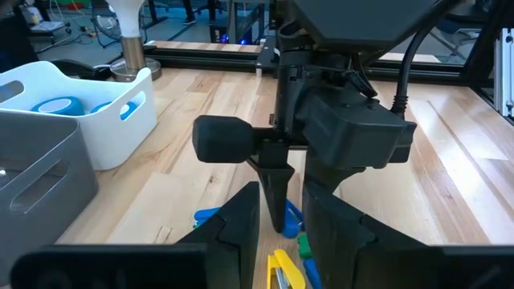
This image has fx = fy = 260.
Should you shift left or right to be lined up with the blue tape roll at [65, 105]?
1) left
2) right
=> 1) left
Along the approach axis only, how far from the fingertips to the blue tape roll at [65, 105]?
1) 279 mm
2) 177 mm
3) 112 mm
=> 1) 279 mm
